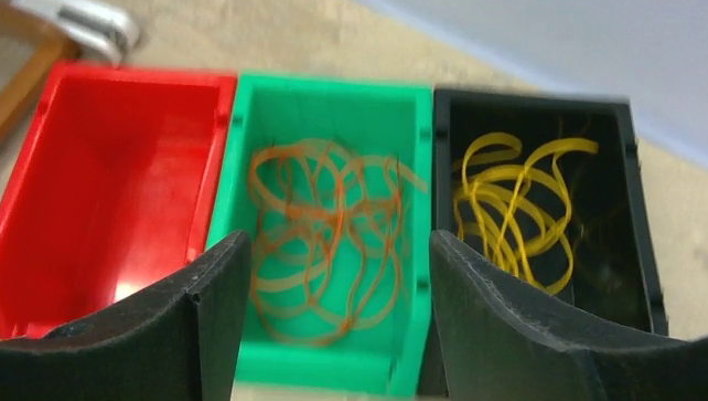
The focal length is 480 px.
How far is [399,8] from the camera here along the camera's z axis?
0.412 meters

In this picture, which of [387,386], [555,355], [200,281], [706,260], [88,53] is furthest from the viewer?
[88,53]

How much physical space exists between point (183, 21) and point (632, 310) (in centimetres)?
39.6

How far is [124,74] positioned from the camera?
295 millimetres

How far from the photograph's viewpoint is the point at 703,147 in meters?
0.364

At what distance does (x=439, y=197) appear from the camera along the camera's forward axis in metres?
0.268

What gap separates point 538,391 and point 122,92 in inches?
12.25

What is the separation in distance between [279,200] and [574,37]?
24.3 cm

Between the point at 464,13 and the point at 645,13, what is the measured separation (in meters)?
0.129

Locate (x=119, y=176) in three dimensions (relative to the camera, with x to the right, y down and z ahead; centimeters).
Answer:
(-17.5, -1.8, 35.2)

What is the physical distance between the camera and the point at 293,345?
1.020ft

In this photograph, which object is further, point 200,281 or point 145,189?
point 145,189

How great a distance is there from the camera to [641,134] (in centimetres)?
37.7

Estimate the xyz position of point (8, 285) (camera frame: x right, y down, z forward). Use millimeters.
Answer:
(-193, 48, 262)

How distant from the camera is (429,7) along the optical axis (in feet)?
1.298

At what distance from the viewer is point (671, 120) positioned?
1.187 feet

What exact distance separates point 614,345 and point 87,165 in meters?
0.346

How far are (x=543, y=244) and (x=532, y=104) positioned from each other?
0.321 feet

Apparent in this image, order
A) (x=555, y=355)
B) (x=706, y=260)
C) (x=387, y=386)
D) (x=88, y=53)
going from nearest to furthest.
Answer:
(x=555, y=355) < (x=387, y=386) < (x=706, y=260) < (x=88, y=53)

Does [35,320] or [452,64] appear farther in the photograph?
[452,64]

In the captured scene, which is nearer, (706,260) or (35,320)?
(35,320)

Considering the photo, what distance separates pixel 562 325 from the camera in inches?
3.00

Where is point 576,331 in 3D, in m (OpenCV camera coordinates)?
(0.033, 0.019, 0.072)
